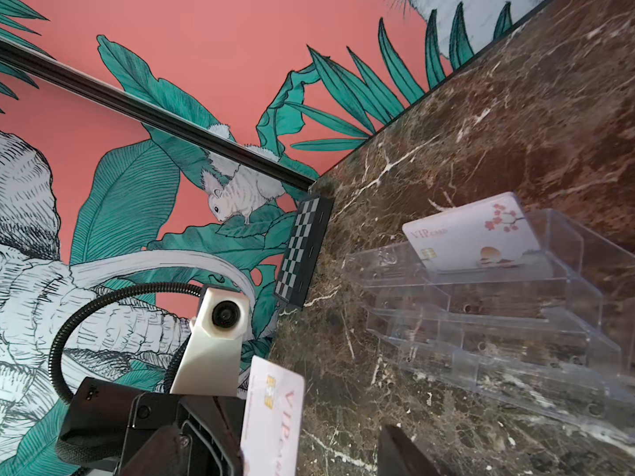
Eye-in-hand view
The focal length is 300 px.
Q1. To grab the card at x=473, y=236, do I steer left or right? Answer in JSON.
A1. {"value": "right"}

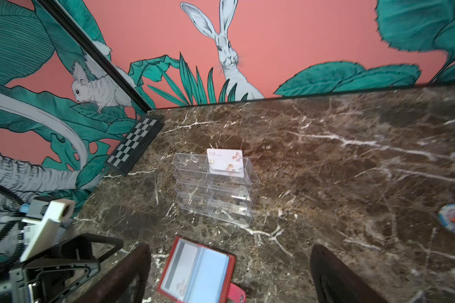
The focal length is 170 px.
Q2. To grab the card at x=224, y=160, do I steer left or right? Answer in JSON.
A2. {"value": "left"}

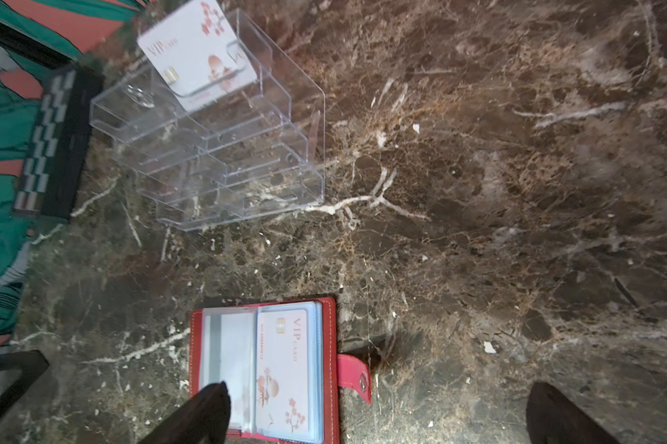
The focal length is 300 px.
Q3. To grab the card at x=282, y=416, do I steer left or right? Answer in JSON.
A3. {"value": "left"}

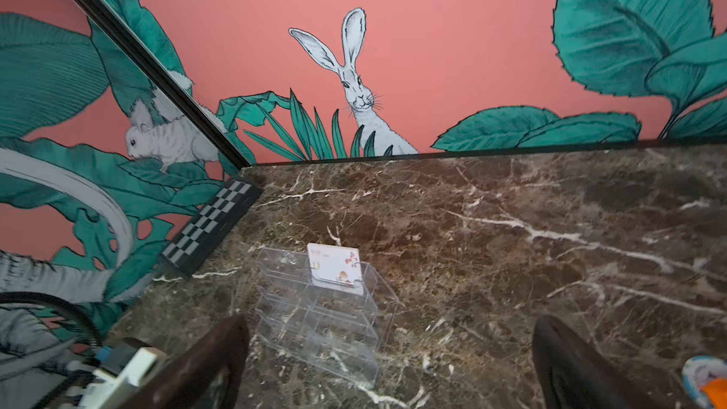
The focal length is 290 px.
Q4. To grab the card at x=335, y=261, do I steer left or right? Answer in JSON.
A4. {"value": "left"}

